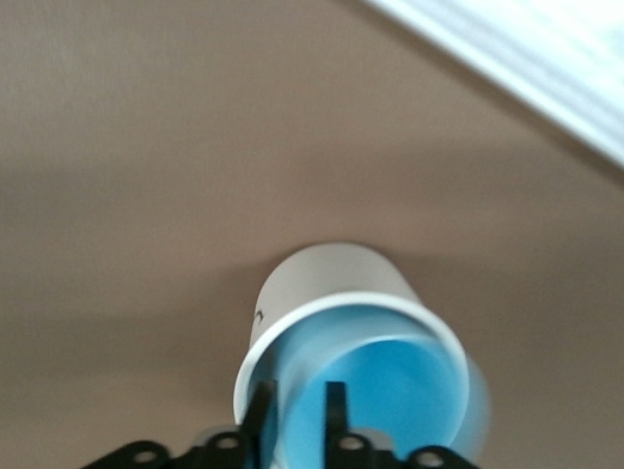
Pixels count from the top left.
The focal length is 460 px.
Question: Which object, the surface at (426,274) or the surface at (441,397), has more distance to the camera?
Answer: The surface at (426,274).

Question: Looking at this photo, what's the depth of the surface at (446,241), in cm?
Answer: Around 25.6 cm.

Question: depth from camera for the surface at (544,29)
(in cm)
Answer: Around 22.5 cm.

